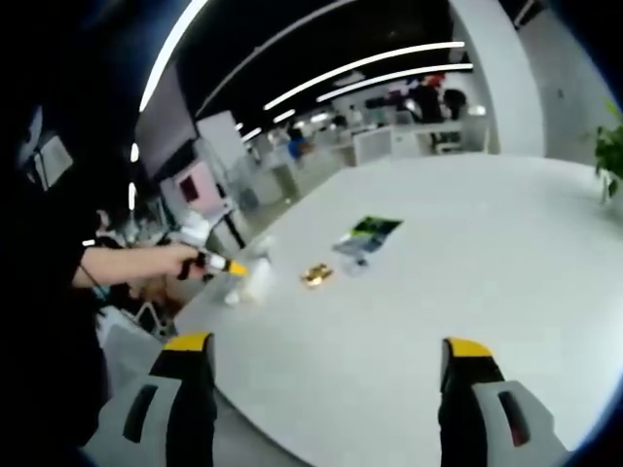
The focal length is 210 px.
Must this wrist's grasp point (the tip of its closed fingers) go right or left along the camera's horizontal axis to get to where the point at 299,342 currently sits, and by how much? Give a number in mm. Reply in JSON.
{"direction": "left", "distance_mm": 51}

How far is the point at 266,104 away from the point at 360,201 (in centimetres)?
507.2

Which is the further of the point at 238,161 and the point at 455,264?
the point at 238,161

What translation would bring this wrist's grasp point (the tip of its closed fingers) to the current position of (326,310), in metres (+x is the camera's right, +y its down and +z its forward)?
(-0.007, 0.062, 0.217)

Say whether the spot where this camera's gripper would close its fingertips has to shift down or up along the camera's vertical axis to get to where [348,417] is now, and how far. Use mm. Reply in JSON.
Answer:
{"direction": "down", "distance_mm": 151}

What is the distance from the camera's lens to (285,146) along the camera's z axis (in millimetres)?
2982

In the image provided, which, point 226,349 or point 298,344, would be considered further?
point 226,349

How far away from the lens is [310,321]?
336mm

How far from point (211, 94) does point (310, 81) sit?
7.534 feet

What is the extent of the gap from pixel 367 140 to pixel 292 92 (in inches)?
147.19

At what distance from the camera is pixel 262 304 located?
41.8cm

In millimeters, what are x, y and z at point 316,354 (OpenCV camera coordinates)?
(-11, 165, 275)

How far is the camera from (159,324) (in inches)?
43.10

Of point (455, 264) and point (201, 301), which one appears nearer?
point (455, 264)

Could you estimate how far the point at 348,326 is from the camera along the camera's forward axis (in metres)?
0.30

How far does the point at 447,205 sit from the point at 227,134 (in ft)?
15.88

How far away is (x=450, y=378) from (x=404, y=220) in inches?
18.57

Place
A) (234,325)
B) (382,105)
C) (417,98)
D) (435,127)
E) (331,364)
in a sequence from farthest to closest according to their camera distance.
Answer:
(382,105) > (417,98) > (435,127) > (234,325) > (331,364)

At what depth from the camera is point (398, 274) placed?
353mm

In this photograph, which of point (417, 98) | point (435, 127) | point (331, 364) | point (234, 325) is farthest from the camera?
point (417, 98)

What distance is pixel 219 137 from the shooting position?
372.7 centimetres

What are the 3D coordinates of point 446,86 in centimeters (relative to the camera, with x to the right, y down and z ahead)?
(249.6, -321.5, 273.2)

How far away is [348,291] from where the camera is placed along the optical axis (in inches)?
14.35

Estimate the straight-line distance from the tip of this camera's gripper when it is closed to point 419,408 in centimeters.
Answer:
16.4

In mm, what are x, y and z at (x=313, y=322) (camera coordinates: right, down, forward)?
(-17, 134, 331)

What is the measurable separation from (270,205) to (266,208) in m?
0.10

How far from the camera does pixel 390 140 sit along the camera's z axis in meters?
1.74
